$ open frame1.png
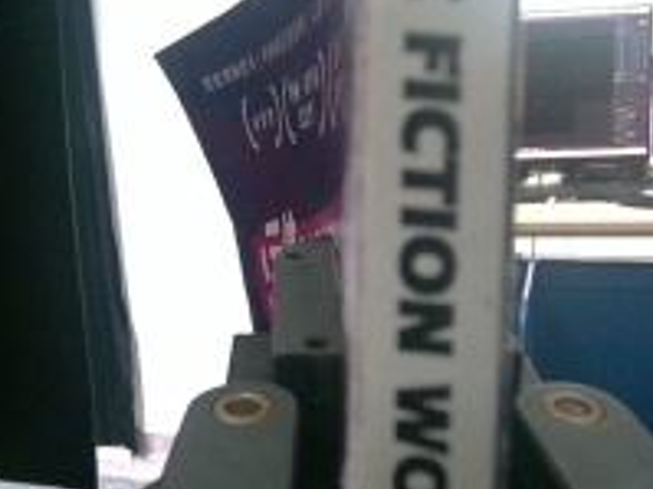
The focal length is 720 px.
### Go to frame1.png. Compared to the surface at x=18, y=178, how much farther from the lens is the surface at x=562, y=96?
0.32 m.

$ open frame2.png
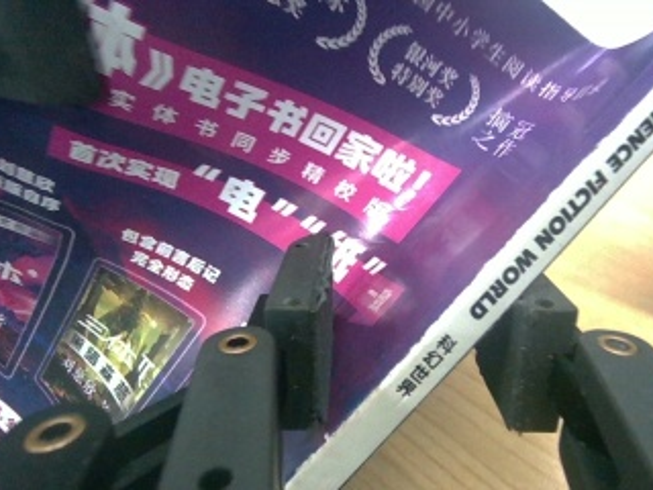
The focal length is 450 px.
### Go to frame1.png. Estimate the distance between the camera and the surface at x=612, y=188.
1.67 m.

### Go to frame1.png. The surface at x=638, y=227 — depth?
1.38 m.

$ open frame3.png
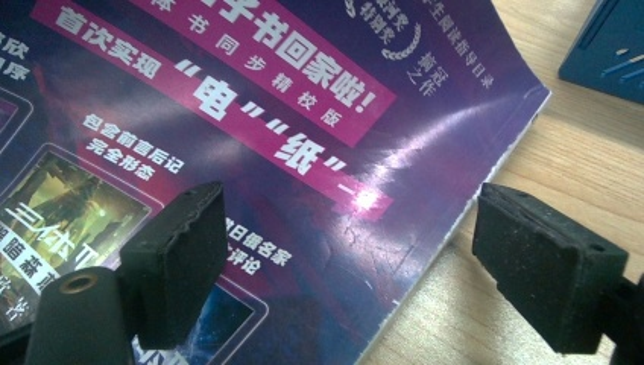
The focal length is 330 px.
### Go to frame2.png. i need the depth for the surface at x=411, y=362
0.07 m.

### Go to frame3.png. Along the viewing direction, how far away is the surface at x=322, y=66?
0.11 m.

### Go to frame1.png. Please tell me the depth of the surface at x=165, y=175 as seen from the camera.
2.01 m.

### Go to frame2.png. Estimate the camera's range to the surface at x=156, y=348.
0.13 m.

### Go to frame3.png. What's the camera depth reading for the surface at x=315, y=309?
0.08 m.

